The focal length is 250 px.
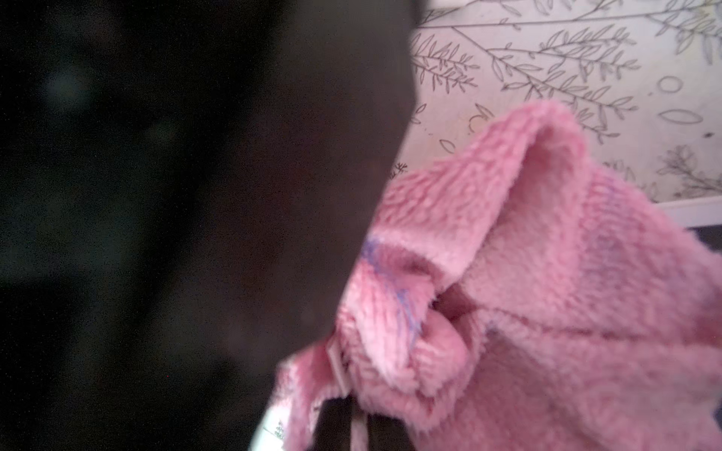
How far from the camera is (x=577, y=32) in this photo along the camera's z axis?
0.294 feet

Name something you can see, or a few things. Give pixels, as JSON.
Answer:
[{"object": "fluffy pink cloth", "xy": [547, 274]}, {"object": "dark blurred mass", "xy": [175, 194]}]

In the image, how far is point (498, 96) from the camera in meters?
0.094

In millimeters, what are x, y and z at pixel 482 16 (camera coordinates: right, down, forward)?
(47, -73, 95)

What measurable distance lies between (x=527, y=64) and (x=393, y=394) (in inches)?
4.45

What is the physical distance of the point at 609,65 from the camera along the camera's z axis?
87 millimetres

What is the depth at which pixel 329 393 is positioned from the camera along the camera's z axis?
2.86 inches

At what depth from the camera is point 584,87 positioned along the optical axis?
0.291ft

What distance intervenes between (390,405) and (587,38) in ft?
0.426

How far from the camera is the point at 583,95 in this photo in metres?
0.089

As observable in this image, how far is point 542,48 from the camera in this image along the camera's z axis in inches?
3.61

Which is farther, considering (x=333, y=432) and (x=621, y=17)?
(x=621, y=17)

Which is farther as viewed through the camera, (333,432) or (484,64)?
(484,64)

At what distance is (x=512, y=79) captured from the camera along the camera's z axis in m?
0.093

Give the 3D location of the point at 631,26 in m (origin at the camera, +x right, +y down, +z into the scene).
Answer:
(0.093, -0.063, 0.086)

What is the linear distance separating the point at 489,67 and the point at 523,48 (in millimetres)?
13
